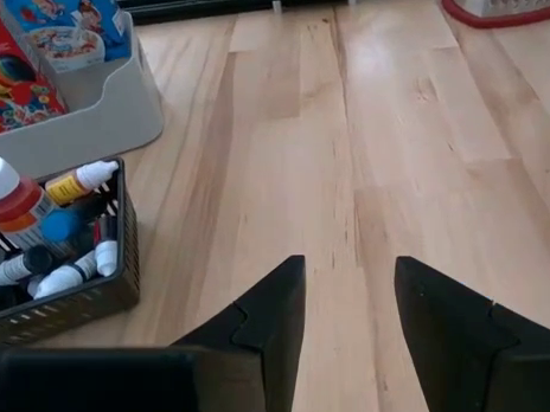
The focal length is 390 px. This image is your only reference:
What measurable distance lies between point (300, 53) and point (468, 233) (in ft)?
1.018

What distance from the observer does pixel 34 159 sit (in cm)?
36.5

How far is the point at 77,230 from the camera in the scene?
26.0 centimetres

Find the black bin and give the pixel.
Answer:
[42,259]

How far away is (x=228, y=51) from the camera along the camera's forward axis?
1.643ft

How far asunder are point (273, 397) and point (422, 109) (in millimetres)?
349

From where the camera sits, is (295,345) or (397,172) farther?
(397,172)

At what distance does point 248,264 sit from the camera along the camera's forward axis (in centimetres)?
28.0

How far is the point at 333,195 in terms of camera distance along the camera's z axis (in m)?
0.308

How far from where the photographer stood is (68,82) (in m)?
0.434

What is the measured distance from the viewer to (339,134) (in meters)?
0.356

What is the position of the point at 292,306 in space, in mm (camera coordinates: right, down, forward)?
(4, 21, 81)

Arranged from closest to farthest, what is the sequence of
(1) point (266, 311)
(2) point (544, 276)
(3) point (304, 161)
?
(1) point (266, 311) → (2) point (544, 276) → (3) point (304, 161)

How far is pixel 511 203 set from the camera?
0.886ft

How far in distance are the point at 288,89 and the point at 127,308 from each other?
273 millimetres

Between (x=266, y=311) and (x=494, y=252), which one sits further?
(x=494, y=252)

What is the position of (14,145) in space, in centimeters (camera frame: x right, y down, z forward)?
(-22.1, -5.2, 35.2)

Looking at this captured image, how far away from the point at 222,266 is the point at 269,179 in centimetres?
9.0
